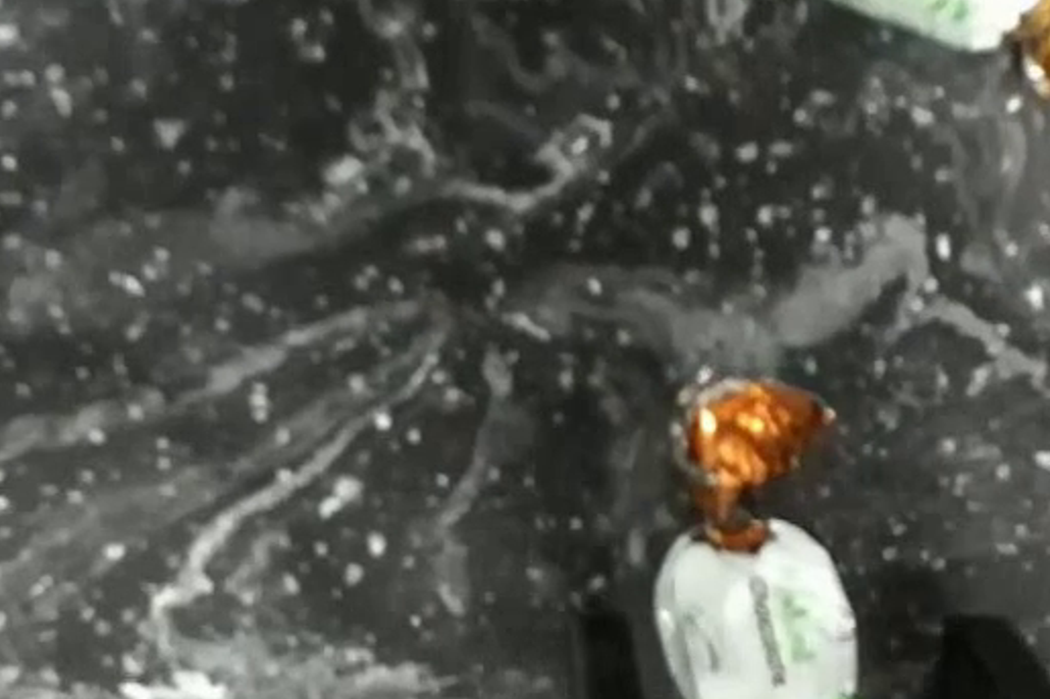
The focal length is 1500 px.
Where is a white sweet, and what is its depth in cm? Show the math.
Location: (749, 604)
Opposite edges: (661, 641), (850, 610)
Apparent size = √((850 − 661)² + (641 − 610)²) = 192 px
True size ≈ 2.1 cm
Depth = focal length × true size ÷ apparent size = 1500 × 2.1 ÷ 192 = 16.4 cm
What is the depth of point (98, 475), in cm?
16.4
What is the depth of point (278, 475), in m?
0.16
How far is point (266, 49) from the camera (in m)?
0.14
